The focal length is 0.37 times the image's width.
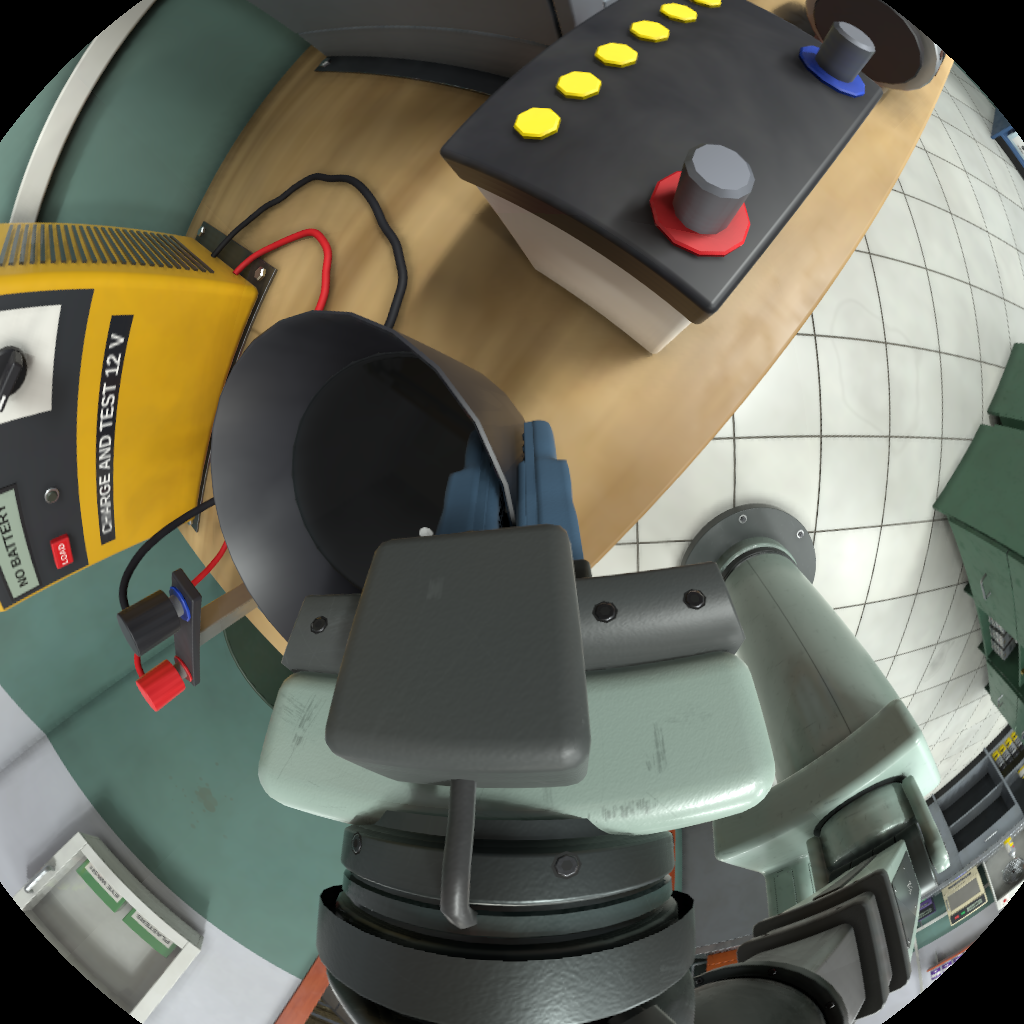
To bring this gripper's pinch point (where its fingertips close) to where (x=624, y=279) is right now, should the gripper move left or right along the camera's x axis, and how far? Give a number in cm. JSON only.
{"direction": "right", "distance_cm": 3.8}

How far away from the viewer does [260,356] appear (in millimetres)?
135

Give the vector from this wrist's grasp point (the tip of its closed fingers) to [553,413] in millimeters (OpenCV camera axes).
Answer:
(25, -38, 78)

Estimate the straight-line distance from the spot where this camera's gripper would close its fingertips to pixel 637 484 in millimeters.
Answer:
111

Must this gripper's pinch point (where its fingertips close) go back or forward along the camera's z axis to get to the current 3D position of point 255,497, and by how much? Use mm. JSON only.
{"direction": "forward", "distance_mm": 35}

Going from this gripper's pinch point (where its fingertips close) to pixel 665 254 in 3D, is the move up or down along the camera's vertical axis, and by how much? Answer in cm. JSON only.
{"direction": "up", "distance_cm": 4.2}

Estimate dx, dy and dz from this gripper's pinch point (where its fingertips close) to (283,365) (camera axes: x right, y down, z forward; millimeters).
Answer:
(-112, -46, -4)

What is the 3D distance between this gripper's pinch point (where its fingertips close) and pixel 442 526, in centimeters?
6.1

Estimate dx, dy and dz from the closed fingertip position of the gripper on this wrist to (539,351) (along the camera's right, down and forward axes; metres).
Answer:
(0.016, -0.076, 0.068)

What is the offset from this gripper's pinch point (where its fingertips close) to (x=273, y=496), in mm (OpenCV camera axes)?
(-147, 15, 46)

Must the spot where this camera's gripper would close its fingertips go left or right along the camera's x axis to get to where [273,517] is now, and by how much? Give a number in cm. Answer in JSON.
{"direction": "left", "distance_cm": 14.8}

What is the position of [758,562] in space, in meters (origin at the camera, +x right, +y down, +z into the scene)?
(0.658, 0.135, 0.864)

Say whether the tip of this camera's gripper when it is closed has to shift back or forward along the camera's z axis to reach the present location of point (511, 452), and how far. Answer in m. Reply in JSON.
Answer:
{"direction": "back", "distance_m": 0.026}

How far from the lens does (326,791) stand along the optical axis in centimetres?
4.7

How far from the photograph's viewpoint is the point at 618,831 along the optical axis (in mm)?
40

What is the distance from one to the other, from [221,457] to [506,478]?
165mm

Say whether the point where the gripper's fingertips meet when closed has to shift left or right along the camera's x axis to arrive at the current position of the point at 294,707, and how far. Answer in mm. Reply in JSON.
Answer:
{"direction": "left", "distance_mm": 43}

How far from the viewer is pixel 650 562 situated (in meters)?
1.127

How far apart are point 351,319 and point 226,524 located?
14.6 centimetres

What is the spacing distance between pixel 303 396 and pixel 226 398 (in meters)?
0.049
